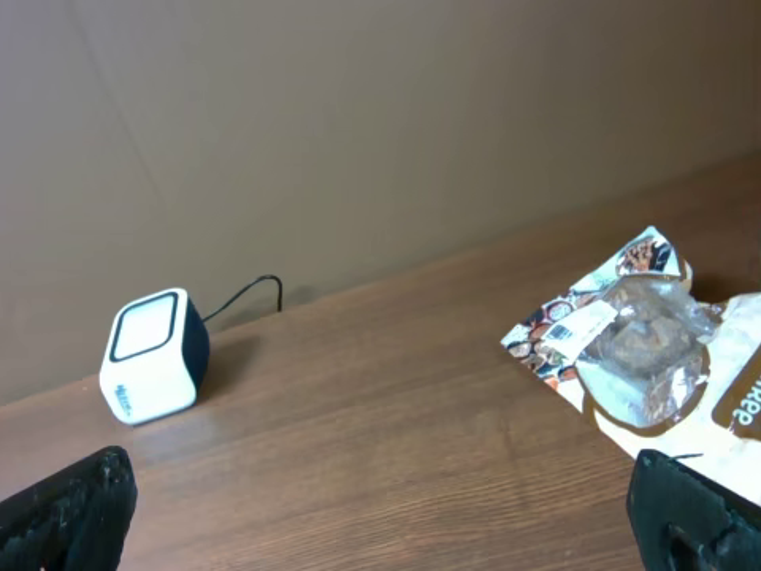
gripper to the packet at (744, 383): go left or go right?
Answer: Right
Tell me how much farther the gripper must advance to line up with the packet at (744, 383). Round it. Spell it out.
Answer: Sixteen centimetres
